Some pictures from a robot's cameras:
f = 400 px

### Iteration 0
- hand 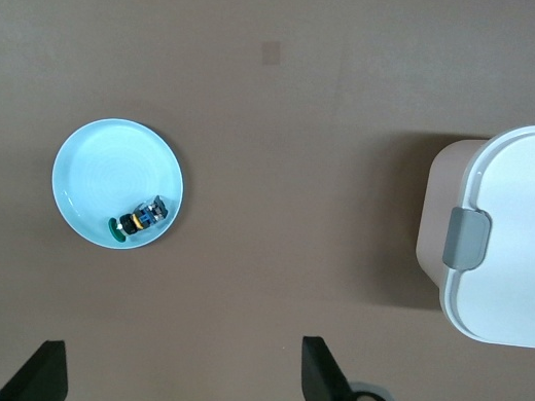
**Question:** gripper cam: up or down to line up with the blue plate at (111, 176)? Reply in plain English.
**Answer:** Shift up.


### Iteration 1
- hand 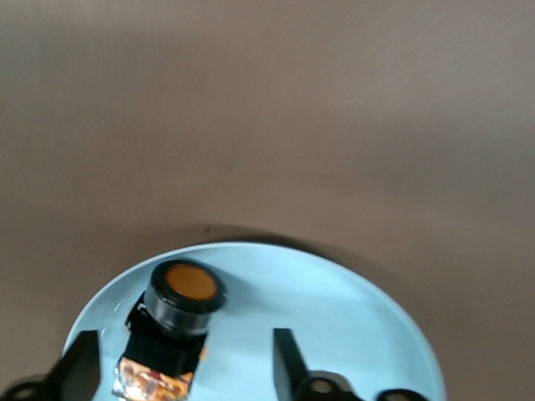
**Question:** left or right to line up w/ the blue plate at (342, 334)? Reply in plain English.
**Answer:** The answer is right.

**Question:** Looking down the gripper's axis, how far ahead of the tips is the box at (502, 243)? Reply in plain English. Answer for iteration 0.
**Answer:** That'd be 239 millimeters.

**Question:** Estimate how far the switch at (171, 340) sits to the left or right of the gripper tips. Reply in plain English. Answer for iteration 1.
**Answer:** Close to 8 millimeters to the left.

